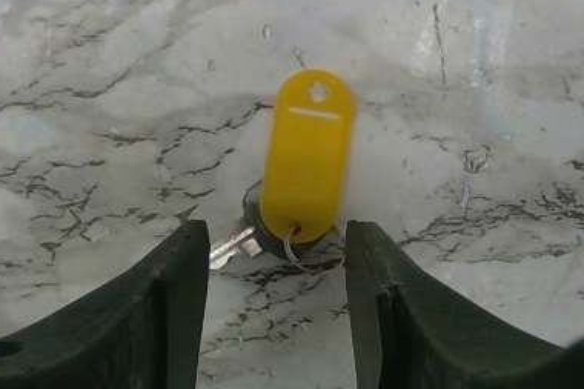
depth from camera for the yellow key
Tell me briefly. 6.8 in or so.
